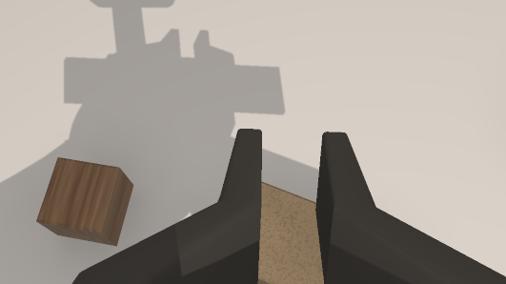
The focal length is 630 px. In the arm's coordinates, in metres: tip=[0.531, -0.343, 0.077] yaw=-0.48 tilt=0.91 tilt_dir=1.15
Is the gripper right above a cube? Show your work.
Cube: pixel (86, 201)
Where the gripper would land, going straight down: (293, 282)
Error right in the picture ~ -0.092 m
Error up in the picture ~ 0.036 m
Picture right, in the arm's axes = (cos(yaw), sin(yaw)) = (cos(-0.48), sin(-0.48)) = (0.887, -0.462)
Picture up, in the arm's axes = (-sin(yaw), cos(yaw)) = (0.462, 0.887)
Move = error right * picture right + error up * picture up = -0.092 * (0.887, -0.462) + 0.036 * (0.462, 0.887) = (-0.065, 0.074) m
New position = tip + move = (0.531, -0.343) + (-0.065, 0.074) = (0.466, -0.269) m
Length of the move = sqrt((-0.065)**2 + 0.074**2) = 0.098 m
Lined up (within 0.02 m)? 0.098 >= 0.02, so no
